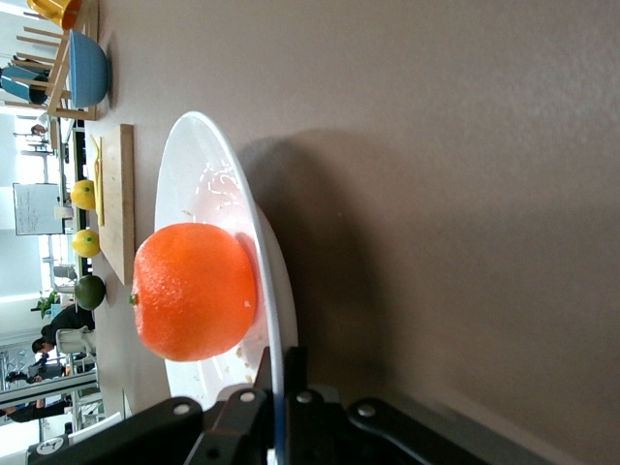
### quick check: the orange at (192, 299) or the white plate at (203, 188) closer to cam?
the orange

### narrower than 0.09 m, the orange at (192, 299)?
yes

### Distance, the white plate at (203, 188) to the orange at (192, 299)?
0.083 m

